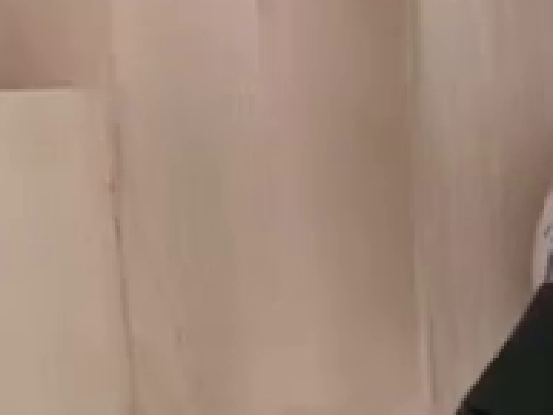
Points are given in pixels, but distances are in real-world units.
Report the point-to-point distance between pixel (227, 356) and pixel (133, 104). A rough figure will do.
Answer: 9 centimetres
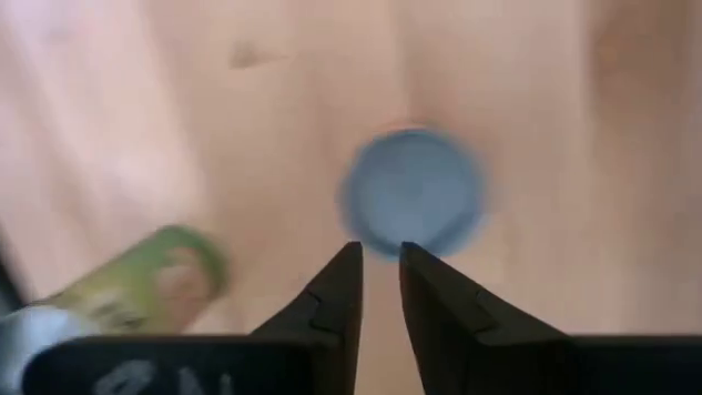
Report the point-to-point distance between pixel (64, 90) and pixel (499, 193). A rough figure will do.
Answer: 28 centimetres
